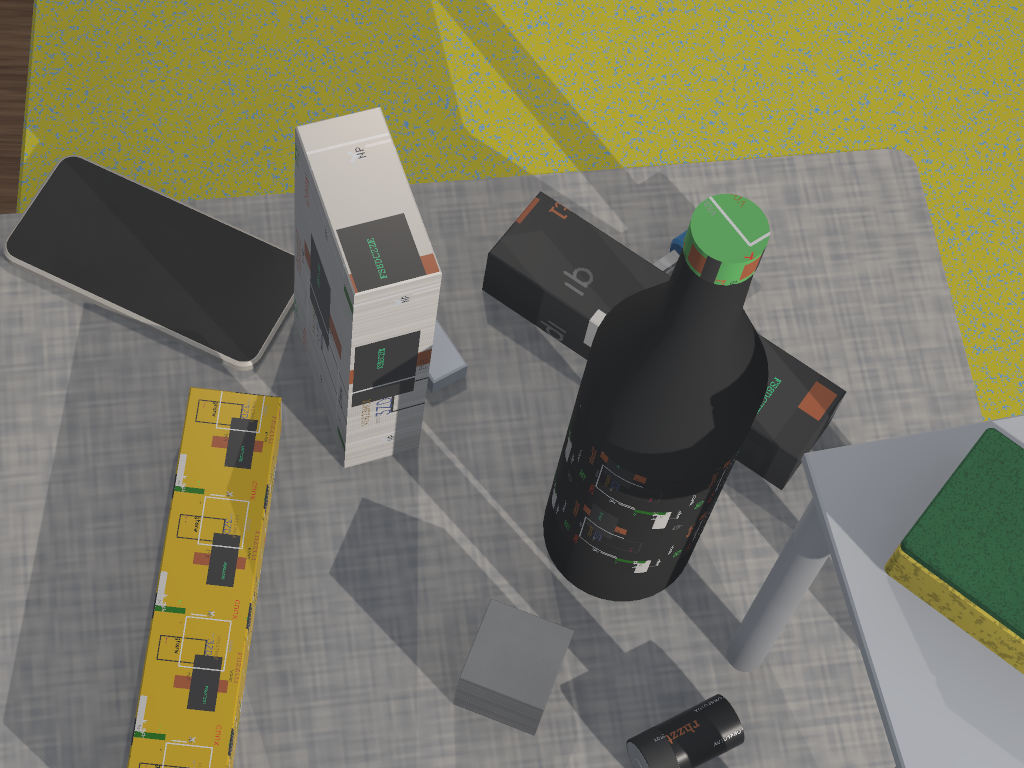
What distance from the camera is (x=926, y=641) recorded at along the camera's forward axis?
820 mm

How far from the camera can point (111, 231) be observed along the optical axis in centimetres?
110.1

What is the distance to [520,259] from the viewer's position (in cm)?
108.0

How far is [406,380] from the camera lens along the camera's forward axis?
99.5 cm

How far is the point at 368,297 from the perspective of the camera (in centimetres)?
90.6

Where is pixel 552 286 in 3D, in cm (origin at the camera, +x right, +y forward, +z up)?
(2.0, 107.4, 4.9)

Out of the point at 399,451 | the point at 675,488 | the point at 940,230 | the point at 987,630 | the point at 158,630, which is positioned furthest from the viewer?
the point at 940,230

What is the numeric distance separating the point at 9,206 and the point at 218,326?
2.719ft

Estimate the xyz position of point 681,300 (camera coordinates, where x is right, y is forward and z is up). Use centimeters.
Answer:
(6.6, 82.6, 3.2)

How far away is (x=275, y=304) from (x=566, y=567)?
8.03 inches

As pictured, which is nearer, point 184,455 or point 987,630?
point 987,630

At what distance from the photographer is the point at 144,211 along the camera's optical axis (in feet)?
3.63

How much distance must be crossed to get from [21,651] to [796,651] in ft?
1.23

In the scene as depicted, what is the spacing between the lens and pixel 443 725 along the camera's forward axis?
1011 mm

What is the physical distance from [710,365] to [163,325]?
13.53 inches

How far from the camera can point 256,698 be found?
1009 millimetres

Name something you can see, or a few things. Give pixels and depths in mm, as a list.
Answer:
- box (363,284): 902 mm
- phone (155,262): 1096 mm

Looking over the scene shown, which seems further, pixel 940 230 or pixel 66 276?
pixel 940 230
